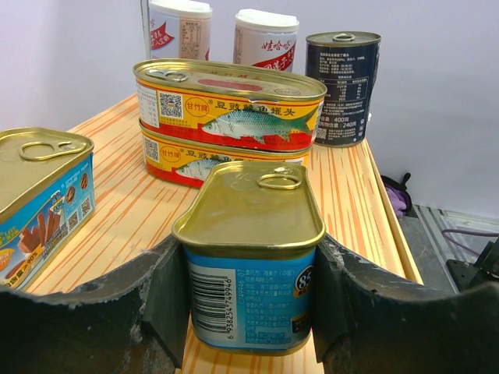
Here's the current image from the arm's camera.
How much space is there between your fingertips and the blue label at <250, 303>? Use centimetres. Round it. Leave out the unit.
5

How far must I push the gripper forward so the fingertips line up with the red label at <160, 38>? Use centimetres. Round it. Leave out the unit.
24

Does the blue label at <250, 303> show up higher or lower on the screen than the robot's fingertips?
lower

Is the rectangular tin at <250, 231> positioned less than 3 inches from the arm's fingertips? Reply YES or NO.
YES

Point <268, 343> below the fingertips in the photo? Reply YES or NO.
YES

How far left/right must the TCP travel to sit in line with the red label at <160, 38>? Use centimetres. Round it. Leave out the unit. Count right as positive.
-9

